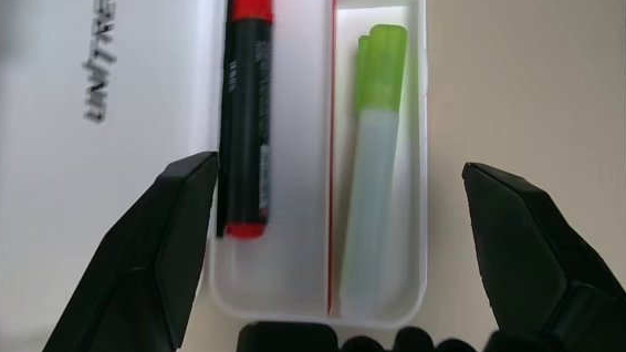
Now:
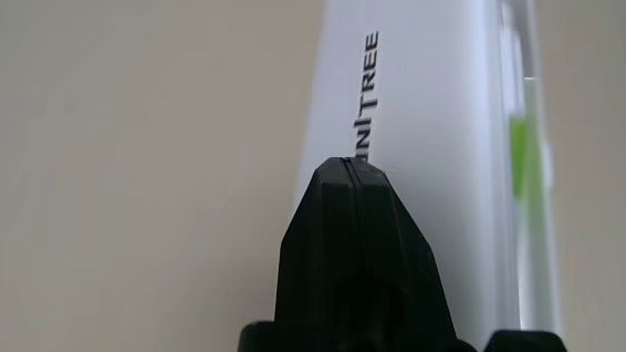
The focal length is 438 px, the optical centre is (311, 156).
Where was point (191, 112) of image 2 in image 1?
hidden
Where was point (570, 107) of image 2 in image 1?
[451, 12]
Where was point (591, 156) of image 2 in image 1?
[464, 60]
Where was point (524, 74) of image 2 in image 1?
out of view
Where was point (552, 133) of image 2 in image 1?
[433, 39]
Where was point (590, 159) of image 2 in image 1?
[463, 64]
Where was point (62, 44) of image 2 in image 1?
out of view
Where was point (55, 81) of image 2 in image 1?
out of view
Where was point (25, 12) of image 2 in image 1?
out of view
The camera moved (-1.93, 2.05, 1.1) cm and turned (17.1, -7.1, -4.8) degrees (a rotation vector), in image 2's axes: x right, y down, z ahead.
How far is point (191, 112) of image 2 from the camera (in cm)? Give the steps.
Same point in image 1: hidden, so can't triangulate
Estimated depth ≈ 22.5 cm
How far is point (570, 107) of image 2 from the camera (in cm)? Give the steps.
Same point in image 1: (451, 12)
Lens distortion: small
Without the rotation = (451, 12) rotated by (-17.1, 7.1, 4.8) degrees = (512, 158)
Disparity in x = 512 - 570 = -58 px
Pixels from centre = 512 - 311 = 201 px
Depth = (focal length · move right - pixels from centre · move ahead) / disparity = (438 · (-1.93) - 201 · 1.1) / (-58) = (-845.34 - 221.1) / (-58) = -1066.44 / (-58) = 18.4 cm
